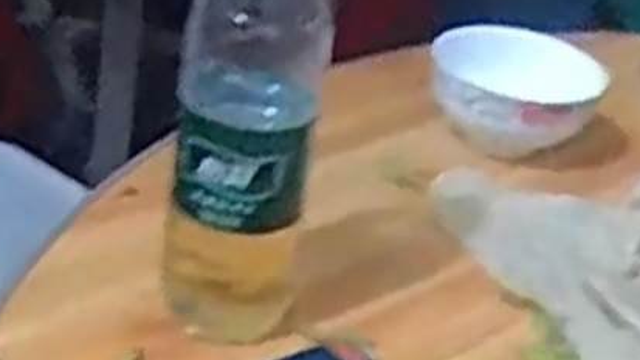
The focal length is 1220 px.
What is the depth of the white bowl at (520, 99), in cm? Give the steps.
Opposite edges: (432, 81), (611, 81)
Real size ≈ 11.5 cm
Size in the image = 611 − 432 = 179 px
Depth = focal length × real size / size in the image = 1220 × 11.5 / 179 = 78.4 cm
